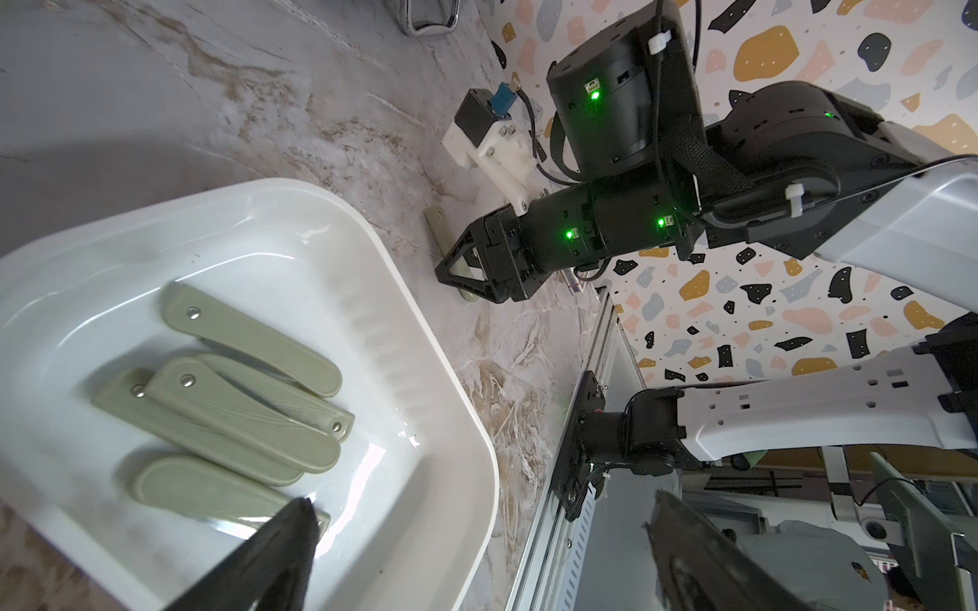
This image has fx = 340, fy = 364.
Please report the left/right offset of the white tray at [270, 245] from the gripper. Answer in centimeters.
Best guess: 13.2 centimeters to the left.
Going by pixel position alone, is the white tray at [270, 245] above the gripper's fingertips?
Yes.
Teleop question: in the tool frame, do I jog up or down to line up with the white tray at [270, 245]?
It's up in the gripper's frame.
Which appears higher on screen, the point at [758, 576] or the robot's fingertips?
In the picture, the robot's fingertips appear higher than the point at [758, 576].
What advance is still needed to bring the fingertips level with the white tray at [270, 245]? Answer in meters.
Estimated 0.147 meters.
